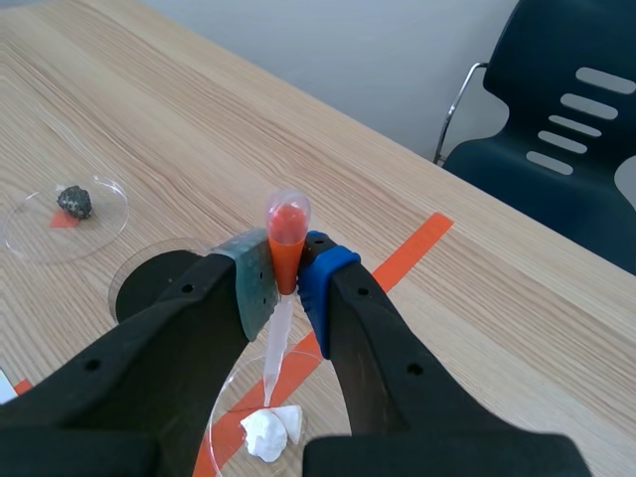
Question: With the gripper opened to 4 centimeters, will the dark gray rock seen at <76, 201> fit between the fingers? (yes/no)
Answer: Yes

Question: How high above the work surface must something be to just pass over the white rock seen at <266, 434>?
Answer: It reaches 1.5 centimeters.

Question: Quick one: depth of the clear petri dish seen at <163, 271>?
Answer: The clear petri dish seen at <163, 271> sits about 28.9 centimeters away.

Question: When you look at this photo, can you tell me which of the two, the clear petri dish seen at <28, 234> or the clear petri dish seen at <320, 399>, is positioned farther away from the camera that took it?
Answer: It would be the clear petri dish seen at <28, 234>.

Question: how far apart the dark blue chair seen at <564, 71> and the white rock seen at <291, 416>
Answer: Somewhere around 85.0 centimeters.

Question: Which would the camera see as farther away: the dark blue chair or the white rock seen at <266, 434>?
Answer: The dark blue chair.

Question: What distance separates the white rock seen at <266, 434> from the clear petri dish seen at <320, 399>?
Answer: approx 4.0 centimeters

